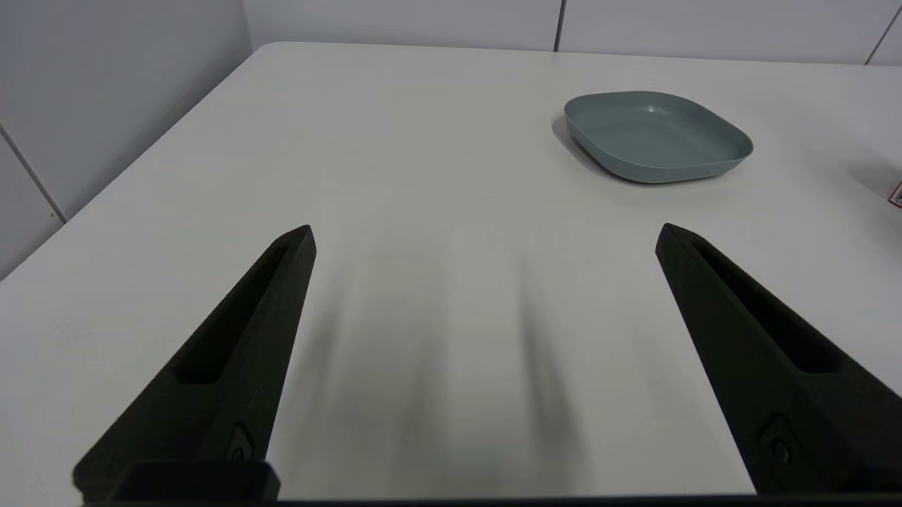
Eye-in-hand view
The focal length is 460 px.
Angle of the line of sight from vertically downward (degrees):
49°
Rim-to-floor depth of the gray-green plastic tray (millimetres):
19 mm
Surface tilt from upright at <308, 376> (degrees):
90°
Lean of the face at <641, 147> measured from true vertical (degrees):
88°
